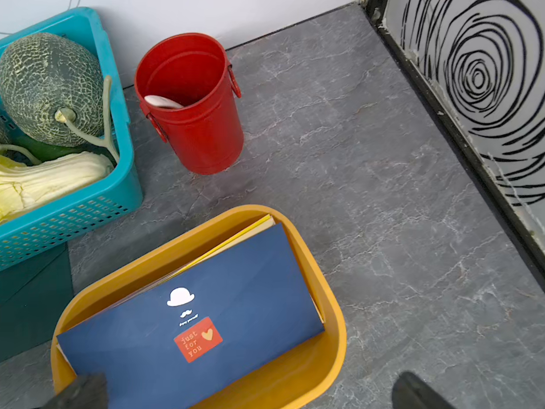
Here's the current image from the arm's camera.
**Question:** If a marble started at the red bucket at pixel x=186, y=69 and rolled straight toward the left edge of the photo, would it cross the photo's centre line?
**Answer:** no

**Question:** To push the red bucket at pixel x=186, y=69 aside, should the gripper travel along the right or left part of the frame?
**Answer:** left

